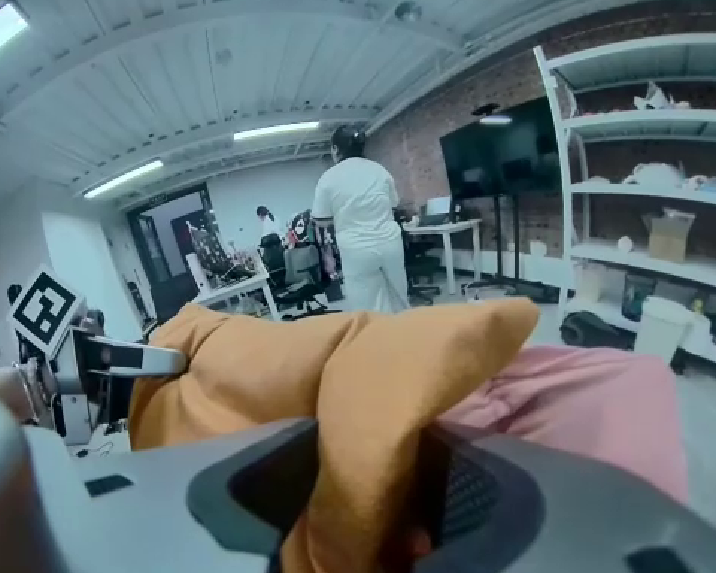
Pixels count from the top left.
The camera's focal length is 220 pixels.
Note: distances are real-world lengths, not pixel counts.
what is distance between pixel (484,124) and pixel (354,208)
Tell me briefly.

They're about 5.1 ft apart.

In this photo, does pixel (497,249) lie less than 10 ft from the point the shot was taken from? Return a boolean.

True

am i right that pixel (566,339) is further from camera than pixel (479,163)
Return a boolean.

False

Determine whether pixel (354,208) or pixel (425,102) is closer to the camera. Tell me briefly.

Pixel (354,208) sits closer.

